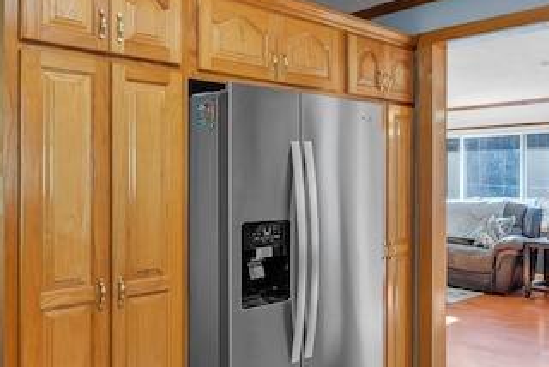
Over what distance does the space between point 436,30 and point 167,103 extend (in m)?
1.77

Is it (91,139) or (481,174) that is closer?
(91,139)

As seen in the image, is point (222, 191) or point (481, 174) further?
point (481, 174)

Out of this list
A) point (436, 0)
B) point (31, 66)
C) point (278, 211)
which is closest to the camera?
point (31, 66)

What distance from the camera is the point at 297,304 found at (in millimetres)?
2284

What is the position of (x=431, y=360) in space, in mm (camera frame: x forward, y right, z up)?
(3153, 984, -1104)

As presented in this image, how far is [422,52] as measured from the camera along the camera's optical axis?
3.13 meters

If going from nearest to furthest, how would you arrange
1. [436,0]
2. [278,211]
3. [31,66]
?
1. [31,66]
2. [278,211]
3. [436,0]

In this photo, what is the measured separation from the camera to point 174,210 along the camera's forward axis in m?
2.26

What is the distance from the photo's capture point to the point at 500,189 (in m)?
7.45

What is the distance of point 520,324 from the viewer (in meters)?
4.86

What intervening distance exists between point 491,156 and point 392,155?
5.23 meters

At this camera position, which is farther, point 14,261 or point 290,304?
point 290,304

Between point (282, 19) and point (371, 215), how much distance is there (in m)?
1.07

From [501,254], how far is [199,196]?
4.91 meters

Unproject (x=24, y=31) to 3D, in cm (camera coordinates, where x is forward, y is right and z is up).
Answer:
(190, -82, 52)

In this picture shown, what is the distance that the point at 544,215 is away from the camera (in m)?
6.69

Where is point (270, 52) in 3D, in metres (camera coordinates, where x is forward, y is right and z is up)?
(2.51, -0.01, 0.63)

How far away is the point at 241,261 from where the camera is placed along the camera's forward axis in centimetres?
216

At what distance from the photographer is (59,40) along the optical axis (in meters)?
1.97

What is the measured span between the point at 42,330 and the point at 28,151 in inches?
24.1

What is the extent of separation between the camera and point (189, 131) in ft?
7.57

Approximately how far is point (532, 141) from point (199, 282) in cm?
625
